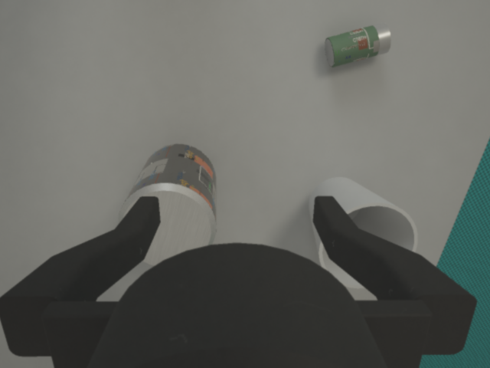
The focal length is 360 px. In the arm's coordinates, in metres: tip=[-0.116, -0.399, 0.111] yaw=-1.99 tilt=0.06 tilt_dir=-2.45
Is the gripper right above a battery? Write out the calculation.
Battery: pixel (357, 44)
Going straight down, the gripper lands at: (225, 117)
Gap right in the image: about 0.113 m
Gap up in the image: about 0.066 m
Image right, in the arm's axes = (cos(yaw), sin(yaw)) = (cos(-1.99), sin(-1.99)) = (-0.407, -0.913)
Image up, in the arm's axes = (-sin(yaw), cos(yaw)) = (0.913, -0.407)
Move = gap right * image right + gap up * image up = 0.113 * (-0.407, -0.913) + 0.066 * (0.913, -0.407) = (0.014, -0.130) m
Target = tip + move = (-0.116, -0.399) + (0.014, -0.130) = (-0.102, -0.529) m
Length of the move = sqrt(0.014^2 + (-0.130)^2) = 0.131 m
Lined up (within 0.02 m)? 0.131 >= 0.02, so no
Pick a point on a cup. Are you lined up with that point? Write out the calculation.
Cup: pixel (364, 219)
Going straight down, the gripper lands at: (225, 117)
Gap right in the image: about 0.145 m
Gap up in the image: about -0.107 m
Image right, in the arm's axes = (cos(yaw), sin(yaw)) = (cos(-1.99), sin(-1.99)) = (-0.407, -0.913)
Image up, in the arm's axes = (-sin(yaw), cos(yaw)) = (0.913, -0.407)
Move = gap right * image right + gap up * image up = 0.145 * (-0.407, -0.913) + (-0.107) * (0.913, -0.407) = (-0.157, -0.089) m
Target = tip + move = (-0.116, -0.399) + (-0.157, -0.089) = (-0.273, -0.488) m
Length of the move = sqrt((-0.157)^2 + (-0.089)^2) = 0.180 m
Lined up (within 0.02 m)? 0.180 >= 0.02, so no
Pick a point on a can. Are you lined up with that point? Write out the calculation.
Can: pixel (178, 199)
Going straight down, the gripper lands at: (225, 117)
Gap right in the image: about -0.037 m
Gap up in the image: about -0.035 m
Image right, in the arm's axes = (cos(yaw), sin(yaw)) = (cos(-1.99), sin(-1.99)) = (-0.407, -0.913)
Image up, in the arm's axes = (-sin(yaw), cos(yaw)) = (0.913, -0.407)
Move = gap right * image right + gap up * image up = -0.037 * (-0.407, -0.913) + (-0.035) * (0.913, -0.407) = (-0.017, 0.048) m
Target = tip + move = (-0.116, -0.399) + (-0.017, 0.048) = (-0.133, -0.351) m
Length of the move = sqrt((-0.017)^2 + 0.048^2) = 0.051 m
Lined up (within 0.02 m)? 0.051 >= 0.02, so no
